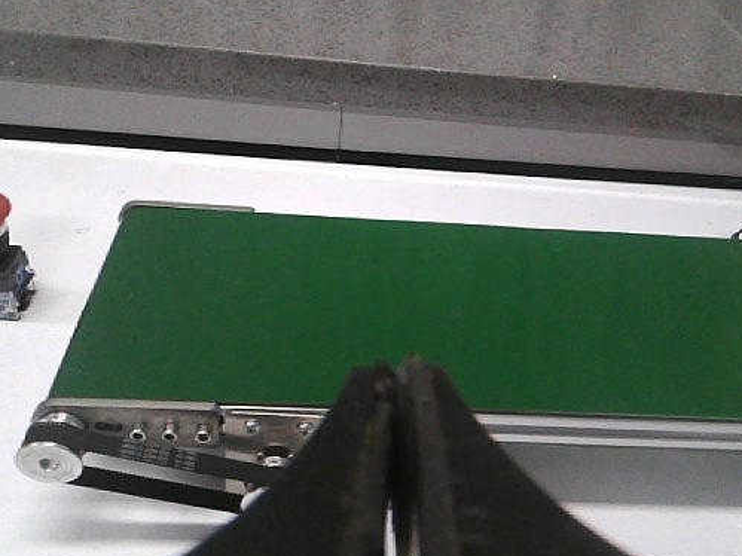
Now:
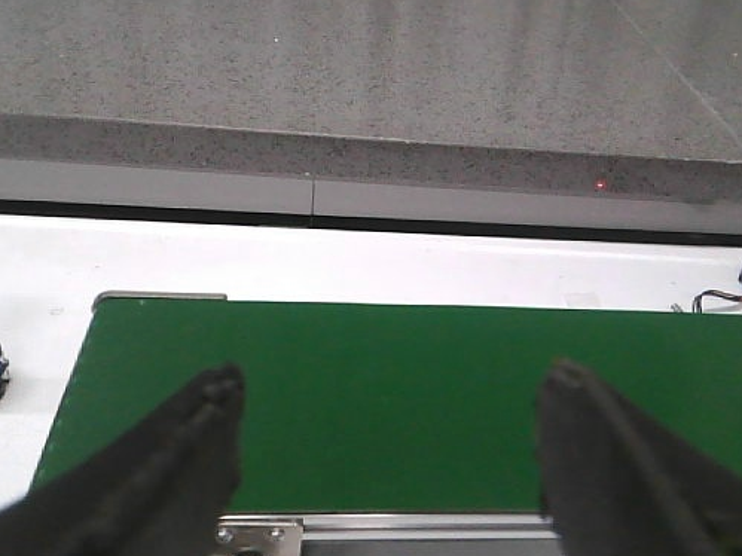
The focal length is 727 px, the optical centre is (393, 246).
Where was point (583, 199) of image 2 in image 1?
[618, 137]
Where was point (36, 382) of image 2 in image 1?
[61, 294]
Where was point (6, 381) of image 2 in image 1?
[32, 292]
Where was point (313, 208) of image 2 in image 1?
[339, 142]
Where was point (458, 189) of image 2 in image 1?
[489, 124]
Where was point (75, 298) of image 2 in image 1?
[100, 219]
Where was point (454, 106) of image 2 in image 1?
[486, 39]
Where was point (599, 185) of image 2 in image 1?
[635, 121]
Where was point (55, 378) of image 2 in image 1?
[79, 290]
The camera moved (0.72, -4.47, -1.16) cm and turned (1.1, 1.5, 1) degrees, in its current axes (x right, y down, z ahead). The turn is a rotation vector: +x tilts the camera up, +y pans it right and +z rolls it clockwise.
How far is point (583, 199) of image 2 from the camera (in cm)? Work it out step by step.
Same point in image 1: (618, 137)
Lens distortion: small
Corrected for the turn = (618, 137) rotated by (-1.1, -1.5, -1) degrees = (595, 148)
Parallax in y = 148 - 199 = -51 px
Pixels from centre = 148 - 246 = -98 px
Depth = (focal length * move down - pixels from centre * move ahead) / parallax = (727 * (-4.47) - (-98) * (-1.16)) / (-51) = (-3249.69 - 113.68) / (-51) = -3363.37 / (-51) = 65.9 cm
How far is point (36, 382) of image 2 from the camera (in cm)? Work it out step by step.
Same point in image 1: (61, 294)
Lens distortion: small
Corrected for the turn = (61, 294) rotated by (-1.1, -1.5, -1) degrees = (38, 315)
Parallax in y = 315 - 382 = -67 px
Pixels from centre = 315 - 246 = 69 px
Depth = (focal length * move down - pixels from centre * move ahead) / parallax = (727 * (-4.47) - 69 * (-1.16)) / (-67) = (-3249.69 - (-80.04)) / (-67) = -3169.65 / (-67) = 47.3 cm
